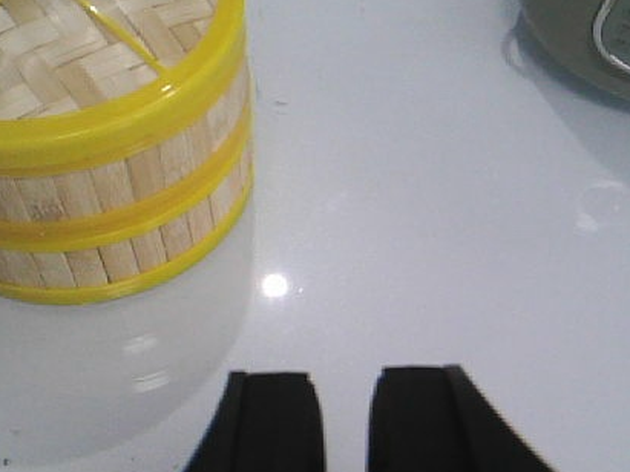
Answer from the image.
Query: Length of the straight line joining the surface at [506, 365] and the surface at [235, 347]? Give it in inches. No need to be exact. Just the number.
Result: 6
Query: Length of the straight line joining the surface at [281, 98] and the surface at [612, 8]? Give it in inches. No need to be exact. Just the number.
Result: 10
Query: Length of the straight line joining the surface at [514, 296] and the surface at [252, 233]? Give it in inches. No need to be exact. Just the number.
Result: 7
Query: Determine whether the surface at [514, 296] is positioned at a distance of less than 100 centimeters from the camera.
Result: yes
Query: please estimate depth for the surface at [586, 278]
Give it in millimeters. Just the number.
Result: 485
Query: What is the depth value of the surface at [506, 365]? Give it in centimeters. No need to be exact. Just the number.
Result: 45
